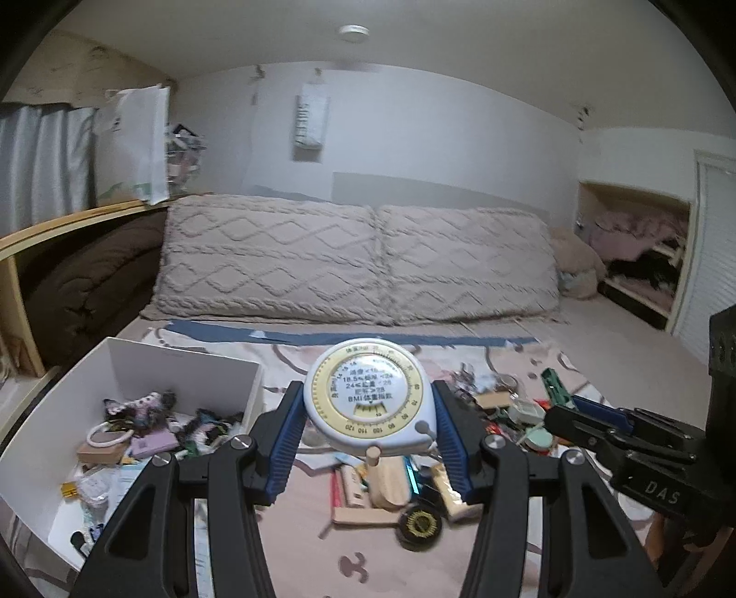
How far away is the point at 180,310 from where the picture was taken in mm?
626

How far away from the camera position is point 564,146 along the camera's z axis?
1.095m

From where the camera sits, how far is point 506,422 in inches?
15.02

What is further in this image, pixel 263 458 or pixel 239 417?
pixel 239 417

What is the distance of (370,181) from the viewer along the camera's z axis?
114.9cm

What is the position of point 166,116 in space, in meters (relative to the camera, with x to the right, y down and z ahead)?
(-0.595, -0.601, 0.527)

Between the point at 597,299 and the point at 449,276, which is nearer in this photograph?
the point at 449,276

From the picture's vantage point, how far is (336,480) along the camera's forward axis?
0.990 ft

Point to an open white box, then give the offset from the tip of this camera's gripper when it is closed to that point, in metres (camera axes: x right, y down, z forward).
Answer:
[184,364], offset (-0.243, 0.029, 0.193)

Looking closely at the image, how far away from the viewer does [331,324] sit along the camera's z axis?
2.361 feet

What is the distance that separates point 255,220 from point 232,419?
569mm

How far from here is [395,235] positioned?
85.1 centimetres

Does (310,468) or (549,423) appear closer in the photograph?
(549,423)

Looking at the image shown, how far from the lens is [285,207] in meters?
0.765

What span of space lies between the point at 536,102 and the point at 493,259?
111.3 centimetres

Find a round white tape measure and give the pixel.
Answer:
[368,396]

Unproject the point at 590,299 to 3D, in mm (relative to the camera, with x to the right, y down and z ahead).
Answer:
(1099, -86, 1054)

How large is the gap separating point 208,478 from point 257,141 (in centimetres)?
132.6

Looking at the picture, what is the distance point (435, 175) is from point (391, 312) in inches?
30.71
